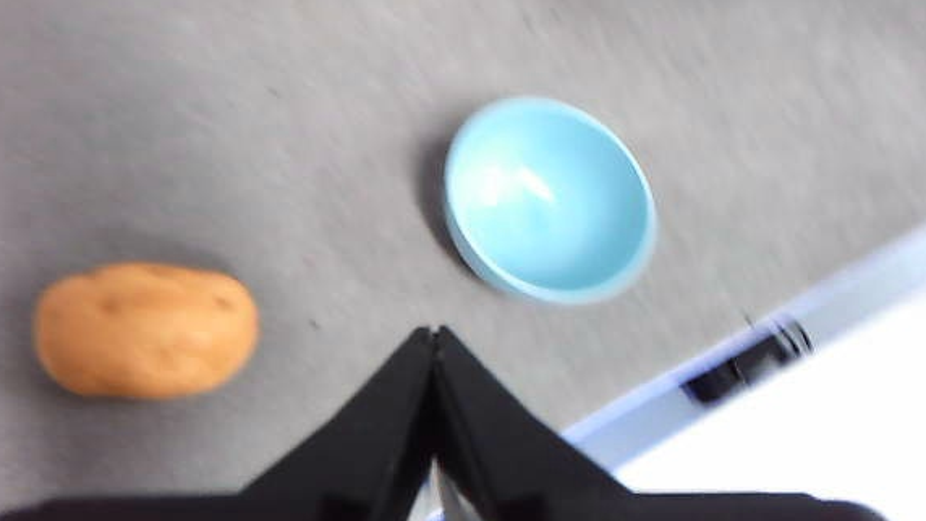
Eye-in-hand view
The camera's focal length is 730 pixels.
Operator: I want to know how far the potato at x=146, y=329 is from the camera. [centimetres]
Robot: 31.1 cm
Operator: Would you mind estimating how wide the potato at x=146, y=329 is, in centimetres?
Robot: 5.9 cm
